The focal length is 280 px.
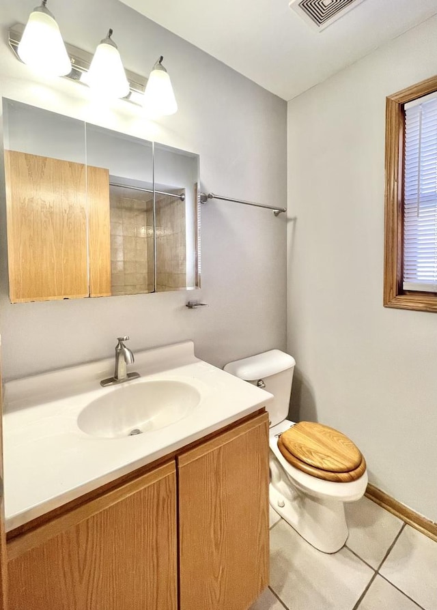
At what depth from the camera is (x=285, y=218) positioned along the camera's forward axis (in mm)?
1842

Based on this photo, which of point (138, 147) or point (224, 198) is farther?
point (224, 198)

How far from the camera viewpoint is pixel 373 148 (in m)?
1.42

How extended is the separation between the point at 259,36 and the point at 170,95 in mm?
553

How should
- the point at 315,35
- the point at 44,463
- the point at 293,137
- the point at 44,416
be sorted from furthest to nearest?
1. the point at 293,137
2. the point at 315,35
3. the point at 44,416
4. the point at 44,463

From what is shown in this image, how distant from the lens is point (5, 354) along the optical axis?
0.97 meters

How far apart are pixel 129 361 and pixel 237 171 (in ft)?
3.79

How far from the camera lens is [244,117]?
1.58 meters

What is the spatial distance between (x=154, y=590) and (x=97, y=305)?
90 centimetres

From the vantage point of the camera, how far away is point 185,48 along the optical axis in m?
1.33

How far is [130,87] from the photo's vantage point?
1.14 m

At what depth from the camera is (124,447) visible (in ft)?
2.35

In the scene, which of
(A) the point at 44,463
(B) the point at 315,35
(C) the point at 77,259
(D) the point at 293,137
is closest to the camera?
(A) the point at 44,463

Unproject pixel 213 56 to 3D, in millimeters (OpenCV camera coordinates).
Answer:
(-26, -1246, 1418)

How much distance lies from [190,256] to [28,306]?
0.69 meters

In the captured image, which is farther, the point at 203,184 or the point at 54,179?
the point at 203,184

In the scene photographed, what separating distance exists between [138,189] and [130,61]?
521 mm

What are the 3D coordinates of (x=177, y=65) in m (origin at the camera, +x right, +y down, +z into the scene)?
(-0.19, -1.11, 1.31)

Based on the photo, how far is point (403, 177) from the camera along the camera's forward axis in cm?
137

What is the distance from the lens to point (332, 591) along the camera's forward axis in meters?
1.12

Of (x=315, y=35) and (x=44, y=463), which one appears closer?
(x=44, y=463)

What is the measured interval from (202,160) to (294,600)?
193 cm

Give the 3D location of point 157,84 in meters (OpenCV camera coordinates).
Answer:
(-0.25, -0.89, 1.15)
